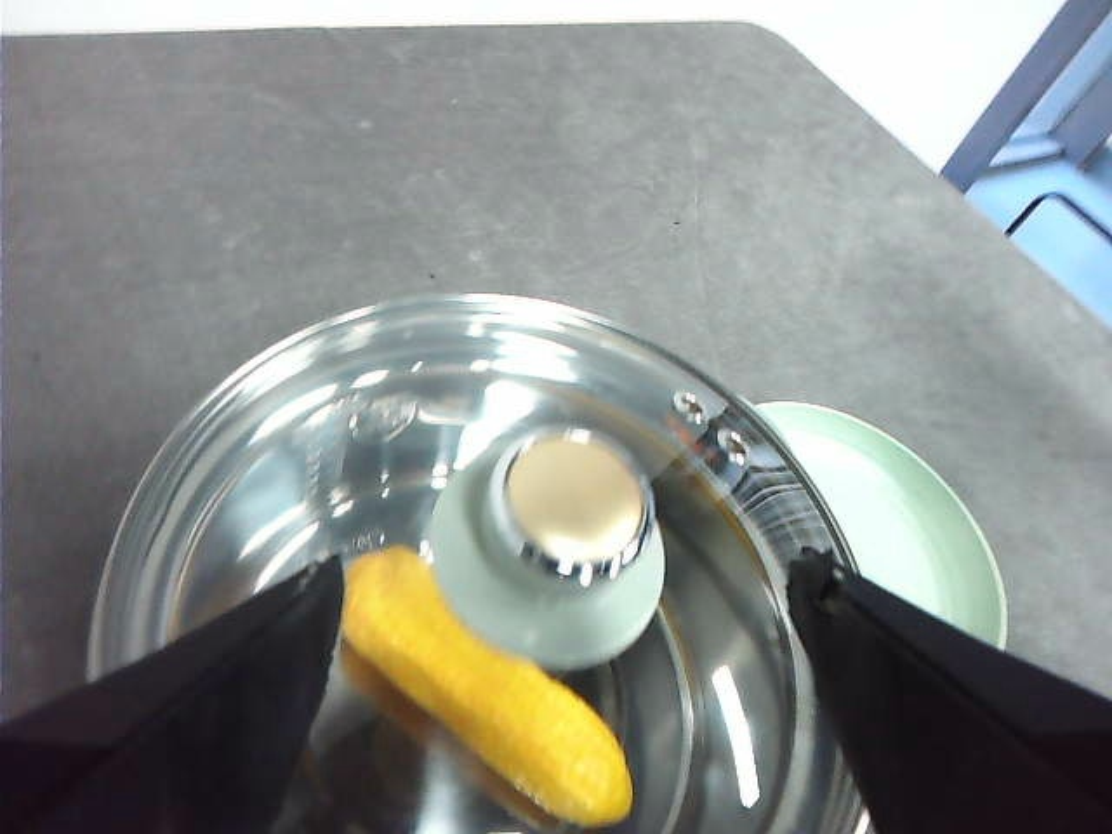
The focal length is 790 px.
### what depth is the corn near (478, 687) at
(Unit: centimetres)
28.0 centimetres

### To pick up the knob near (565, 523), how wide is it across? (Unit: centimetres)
4.5 centimetres

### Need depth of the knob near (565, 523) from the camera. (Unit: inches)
8.1 inches

